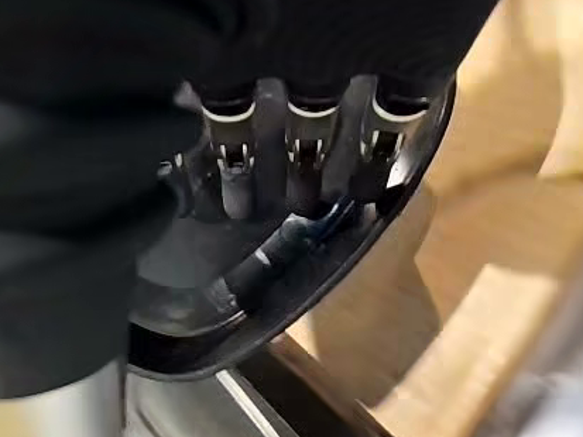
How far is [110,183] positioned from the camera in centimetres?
5.7

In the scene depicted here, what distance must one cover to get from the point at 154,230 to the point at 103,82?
0.82 inches

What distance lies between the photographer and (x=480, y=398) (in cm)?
16.6

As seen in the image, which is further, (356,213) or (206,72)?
(356,213)

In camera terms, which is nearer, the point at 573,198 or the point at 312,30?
the point at 312,30

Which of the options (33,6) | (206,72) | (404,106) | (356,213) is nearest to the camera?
(33,6)

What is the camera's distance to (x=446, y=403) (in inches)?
6.70

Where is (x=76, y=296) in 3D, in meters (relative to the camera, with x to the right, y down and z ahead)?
(-0.030, 0.011, 0.061)

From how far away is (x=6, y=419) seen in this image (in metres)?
0.066

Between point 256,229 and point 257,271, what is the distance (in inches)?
0.61

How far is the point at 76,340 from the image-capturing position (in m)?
0.064

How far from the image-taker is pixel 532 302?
166 mm

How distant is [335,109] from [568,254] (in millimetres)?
109

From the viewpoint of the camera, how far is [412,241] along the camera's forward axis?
0.653 feet

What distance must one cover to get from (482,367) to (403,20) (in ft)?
0.465

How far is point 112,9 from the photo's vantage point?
0.049 m

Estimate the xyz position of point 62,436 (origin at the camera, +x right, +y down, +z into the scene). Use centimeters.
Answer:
(-3.9, 3.7, 7.1)

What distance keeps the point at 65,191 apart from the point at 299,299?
0.103m

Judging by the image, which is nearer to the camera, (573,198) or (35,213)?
(35,213)

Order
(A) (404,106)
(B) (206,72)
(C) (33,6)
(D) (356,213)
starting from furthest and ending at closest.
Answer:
1. (D) (356,213)
2. (A) (404,106)
3. (B) (206,72)
4. (C) (33,6)

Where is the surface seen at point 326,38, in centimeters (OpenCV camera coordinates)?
(0.5, -2.7, 7.2)

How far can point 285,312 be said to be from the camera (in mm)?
147
